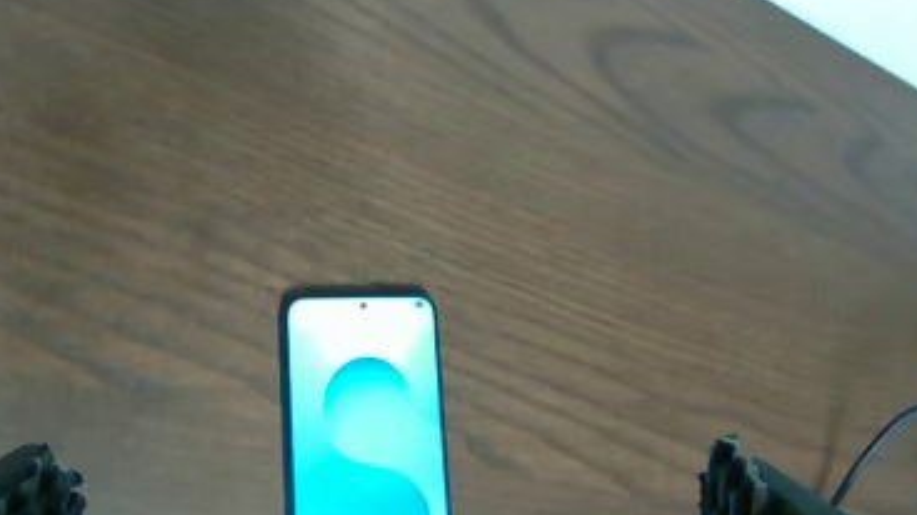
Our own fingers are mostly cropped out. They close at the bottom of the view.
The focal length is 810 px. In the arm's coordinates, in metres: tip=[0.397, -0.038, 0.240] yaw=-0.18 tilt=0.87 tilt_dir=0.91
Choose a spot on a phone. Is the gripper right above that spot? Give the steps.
Phone: at (358, 333)
Where the gripper would land: (75, 466)
Error right in the image ≈ 0.111 m
Error up in the image ≈ 0.057 m
Image right, in the arm's axes = (cos(yaw), sin(yaw)) = (cos(-0.18), sin(-0.18)) = (0.984, -0.179)
Image up, in the arm's axes = (-sin(yaw), cos(yaw)) = (0.179, 0.984)
Move = error right * image right + error up * image up = 0.111 * (0.984, -0.179) + 0.057 * (0.179, 0.984) = (0.119, 0.036) m
Goal = tip + move = (0.397, -0.038) + (0.119, 0.036) = (0.516, -0.002) m
Length of the move = sqrt(0.119^2 + 0.036^2) = 0.124 m
Lined up (within 0.02 m)? 0.124 >= 0.02, so no
